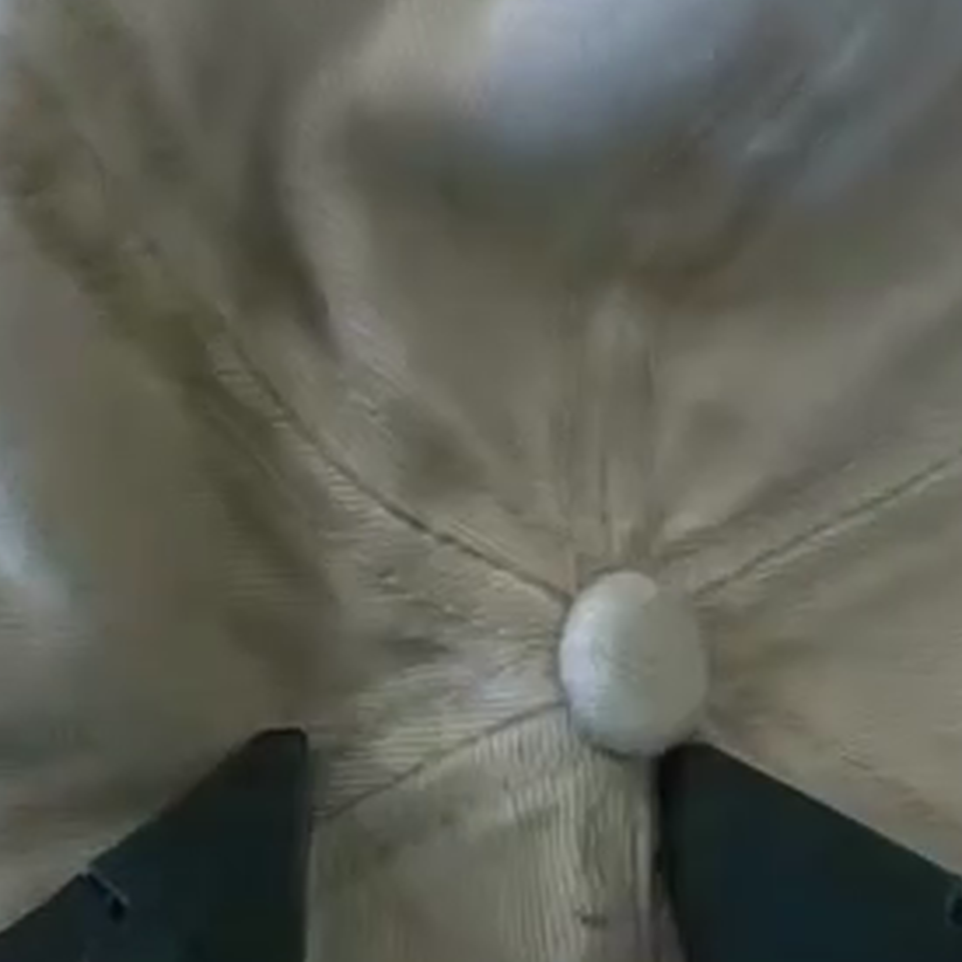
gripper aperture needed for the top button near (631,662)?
Width-wise, the top button near (631,662) comes in at 1.4 centimeters.
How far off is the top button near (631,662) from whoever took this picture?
Relative to the camera, the top button near (631,662) sits at a depth of 10.4 centimeters.
